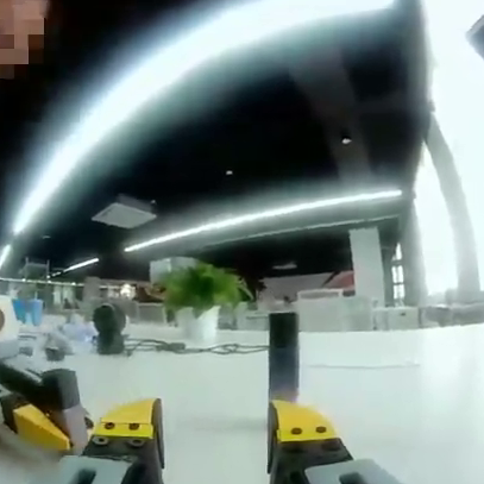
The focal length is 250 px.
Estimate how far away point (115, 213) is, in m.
3.817
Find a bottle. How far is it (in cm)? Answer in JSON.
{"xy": [282, 357], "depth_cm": 23.0}
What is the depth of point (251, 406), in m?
0.302
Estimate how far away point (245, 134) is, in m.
2.414
